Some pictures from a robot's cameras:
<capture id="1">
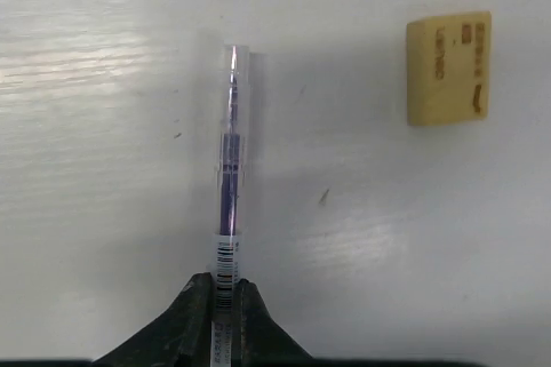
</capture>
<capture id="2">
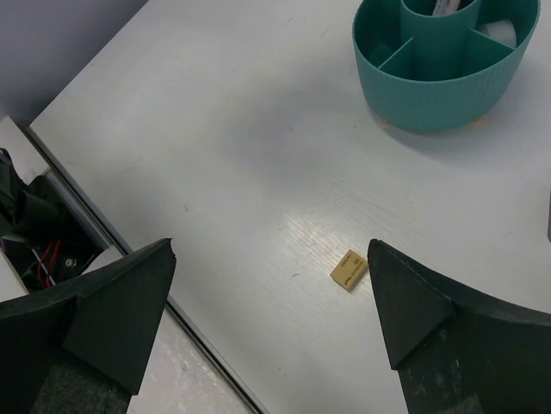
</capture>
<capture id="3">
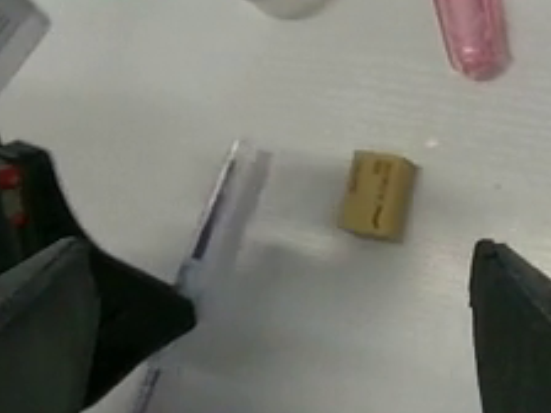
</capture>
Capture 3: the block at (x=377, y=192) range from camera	37 cm
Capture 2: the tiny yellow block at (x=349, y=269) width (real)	3 cm
